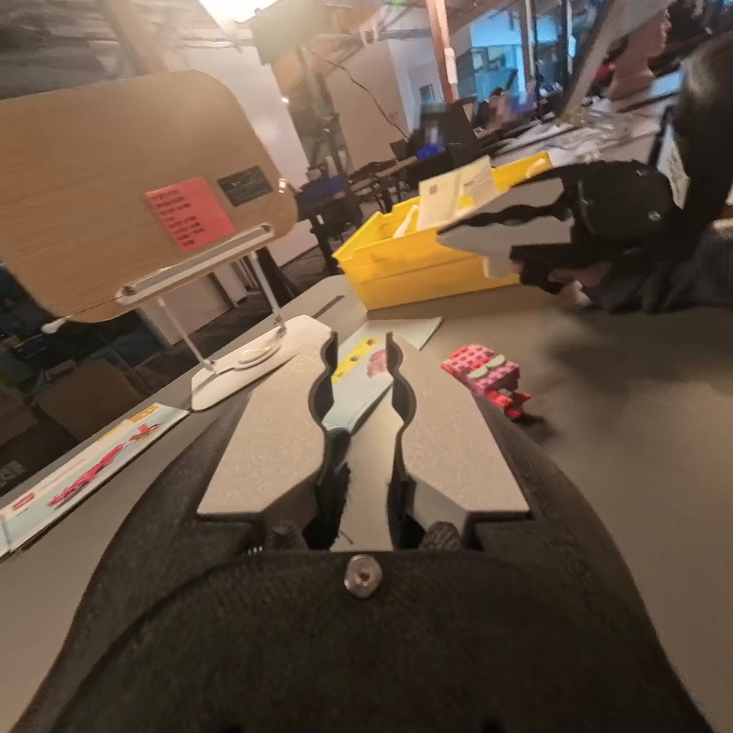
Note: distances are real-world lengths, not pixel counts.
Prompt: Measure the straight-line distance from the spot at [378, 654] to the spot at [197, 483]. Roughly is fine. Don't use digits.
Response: Five centimetres.

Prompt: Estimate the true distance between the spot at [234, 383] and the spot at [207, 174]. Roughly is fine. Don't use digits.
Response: Twenty-nine centimetres.

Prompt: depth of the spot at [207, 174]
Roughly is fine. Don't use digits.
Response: Forty-two centimetres.

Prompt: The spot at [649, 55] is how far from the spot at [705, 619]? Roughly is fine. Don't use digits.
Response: Two hundred seventeen centimetres.

